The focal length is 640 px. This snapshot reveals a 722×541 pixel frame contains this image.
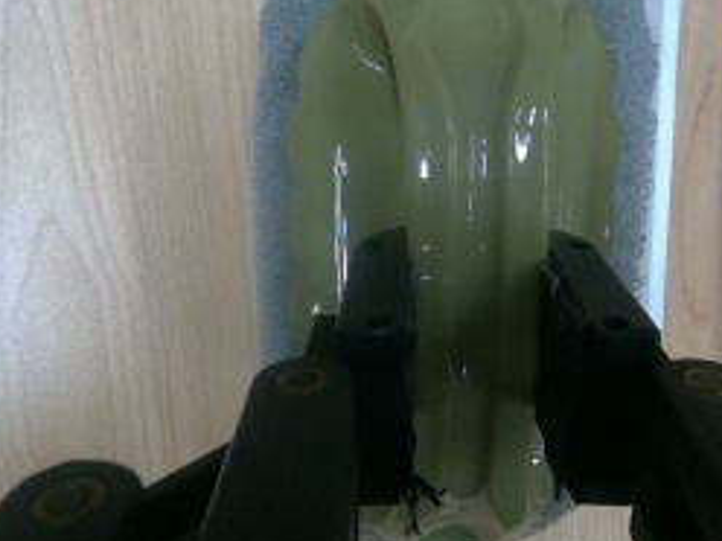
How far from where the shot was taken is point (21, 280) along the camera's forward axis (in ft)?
0.583

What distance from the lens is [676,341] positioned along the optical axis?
23.9cm

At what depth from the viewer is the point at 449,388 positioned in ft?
0.309

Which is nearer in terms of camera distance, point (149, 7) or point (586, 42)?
point (586, 42)

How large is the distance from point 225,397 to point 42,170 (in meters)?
0.082

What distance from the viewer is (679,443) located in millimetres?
65

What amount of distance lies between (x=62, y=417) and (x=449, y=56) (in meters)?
0.155

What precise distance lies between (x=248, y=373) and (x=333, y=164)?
112 mm

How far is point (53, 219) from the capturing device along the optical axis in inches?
6.98

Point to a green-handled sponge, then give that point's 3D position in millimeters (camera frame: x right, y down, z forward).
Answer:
(461, 199), at (15, -10, 91)

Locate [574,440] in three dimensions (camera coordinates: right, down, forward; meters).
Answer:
(0.027, 0.022, 0.080)

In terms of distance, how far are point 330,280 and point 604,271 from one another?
45 mm

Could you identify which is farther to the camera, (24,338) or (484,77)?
(24,338)

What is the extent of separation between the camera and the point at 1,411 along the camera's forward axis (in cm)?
18.2

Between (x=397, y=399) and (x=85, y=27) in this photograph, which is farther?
(x=85, y=27)

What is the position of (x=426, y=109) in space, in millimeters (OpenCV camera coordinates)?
(10, -23, 90)

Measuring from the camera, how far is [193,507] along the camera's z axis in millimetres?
69

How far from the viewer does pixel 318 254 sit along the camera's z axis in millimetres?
109
